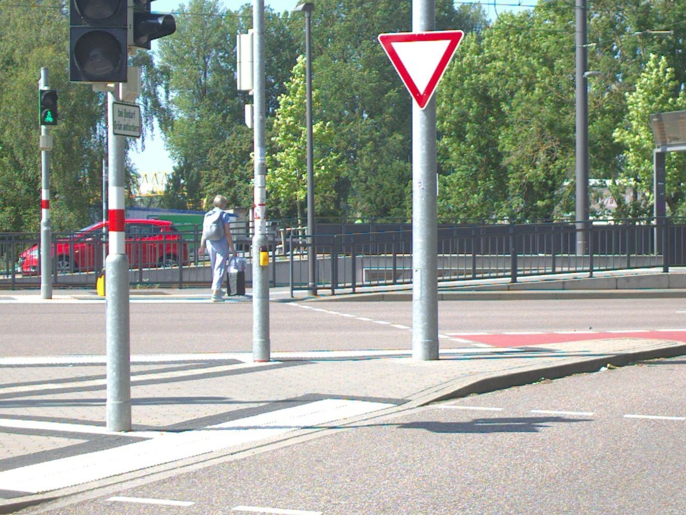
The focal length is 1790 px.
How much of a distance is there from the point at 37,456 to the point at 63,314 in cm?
1256

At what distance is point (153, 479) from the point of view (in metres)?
10.2

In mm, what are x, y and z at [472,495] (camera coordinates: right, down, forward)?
(705, 1289, 9775)

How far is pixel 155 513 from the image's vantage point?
9035 millimetres

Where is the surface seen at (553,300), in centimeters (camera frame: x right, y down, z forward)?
(330, 68, 2806)

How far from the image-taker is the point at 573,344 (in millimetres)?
19197

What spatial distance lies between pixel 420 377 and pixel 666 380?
2.37 metres

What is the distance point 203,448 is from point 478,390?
3899mm

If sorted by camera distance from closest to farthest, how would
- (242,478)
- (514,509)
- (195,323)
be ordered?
1. (514,509)
2. (242,478)
3. (195,323)

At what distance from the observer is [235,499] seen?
9627mm

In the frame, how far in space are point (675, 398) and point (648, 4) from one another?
65216 mm

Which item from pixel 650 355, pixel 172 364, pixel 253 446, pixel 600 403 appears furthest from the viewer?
pixel 650 355

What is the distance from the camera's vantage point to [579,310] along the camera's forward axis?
2538 cm

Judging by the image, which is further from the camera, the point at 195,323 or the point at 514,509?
the point at 195,323

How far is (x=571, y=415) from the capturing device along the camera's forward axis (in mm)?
13512

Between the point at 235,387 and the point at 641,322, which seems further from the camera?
the point at 641,322

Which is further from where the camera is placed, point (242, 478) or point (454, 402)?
point (454, 402)

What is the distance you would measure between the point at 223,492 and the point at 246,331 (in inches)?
446

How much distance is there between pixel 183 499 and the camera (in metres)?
9.51

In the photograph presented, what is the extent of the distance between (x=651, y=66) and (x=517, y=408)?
66.6m

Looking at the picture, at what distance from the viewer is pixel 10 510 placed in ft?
29.1

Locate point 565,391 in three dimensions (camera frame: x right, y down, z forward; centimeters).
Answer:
(190, 114, 1533)

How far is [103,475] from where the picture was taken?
10221 millimetres
